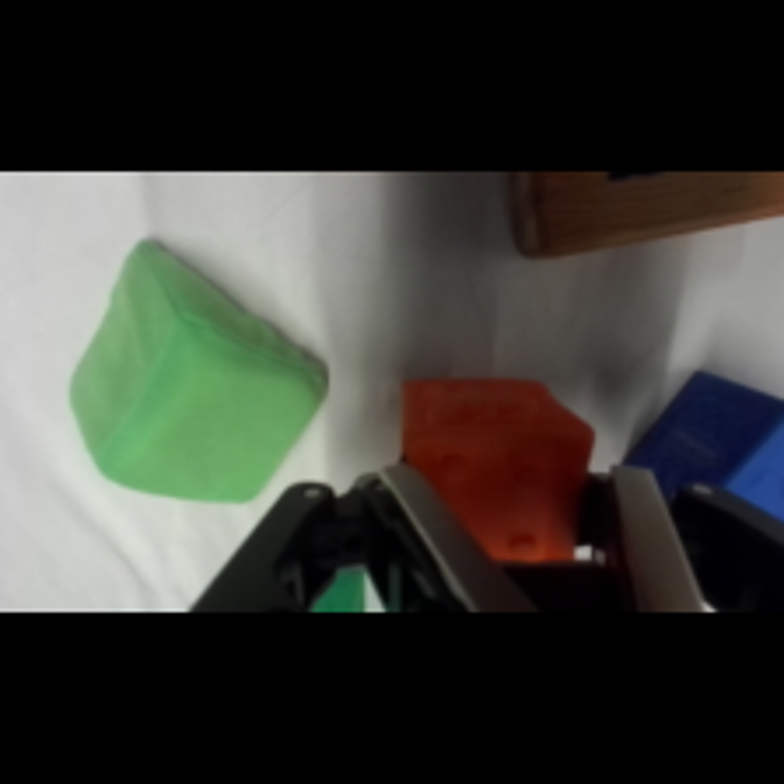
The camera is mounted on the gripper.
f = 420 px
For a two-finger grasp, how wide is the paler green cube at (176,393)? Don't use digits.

Nine centimetres.

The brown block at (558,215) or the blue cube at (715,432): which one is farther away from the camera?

The blue cube.

